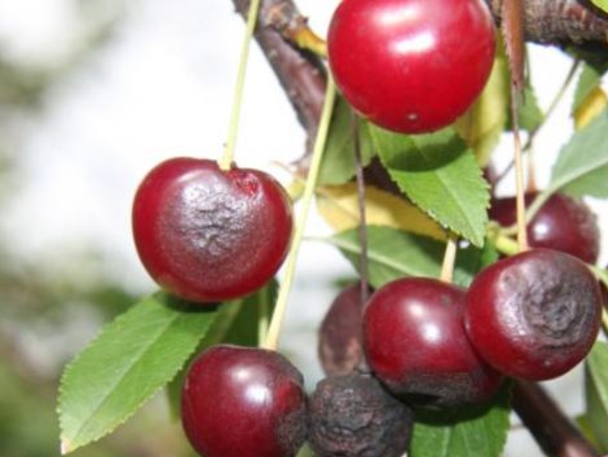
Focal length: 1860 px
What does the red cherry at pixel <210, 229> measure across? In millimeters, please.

Something like 20 millimeters.

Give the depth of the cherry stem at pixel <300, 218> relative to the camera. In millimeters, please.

The camera is 242 millimeters from the cherry stem at pixel <300, 218>.

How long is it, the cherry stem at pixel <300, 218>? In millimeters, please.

I'd say 36 millimeters.

